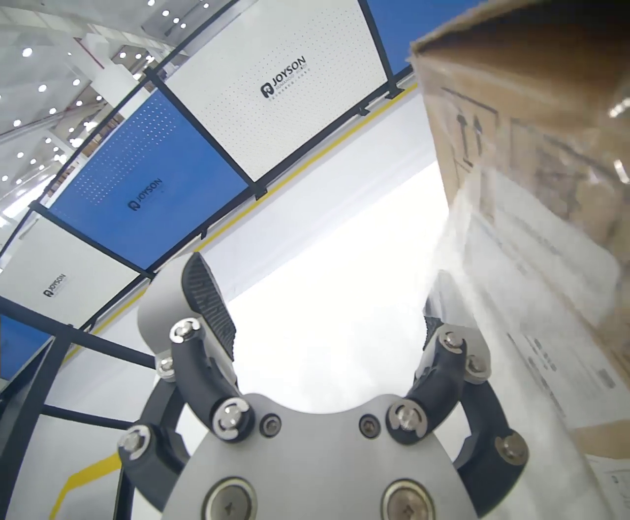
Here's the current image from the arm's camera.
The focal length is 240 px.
In this image, the depth of the white label at [541, 315] is roughly 0.3 ft.
Point [256, 203] lies at roughly 7.2 ft from the camera.
Between the white label at [541, 315] and point [306, 127], the distance is 7.5 ft.
The distance from the camera to point [306, 127] is 6.6 ft.
From where the picture was taken, point [227, 113] is about 5.9 ft away.
Seen from the camera, point [290, 187] lies at a depth of 6.6 ft.
Judging by eye, point [83, 66] is 8.7 ft from the camera.
